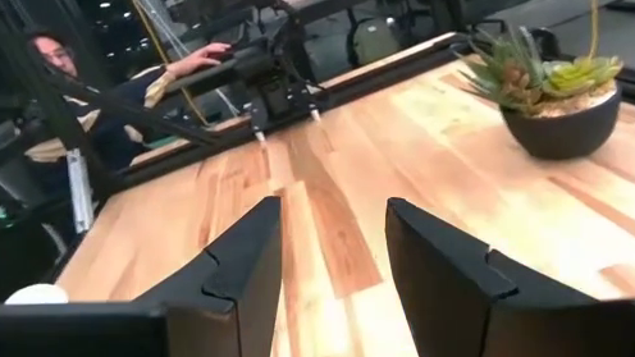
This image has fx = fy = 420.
Relative to my fingertips, how far to the side is the small green plant at (514,78)?
Answer:
right 0.190 m
Estimate how much forward motion is left before the fingertips draw level with the small green plant at (514,78).
Answer:
around 0.291 m
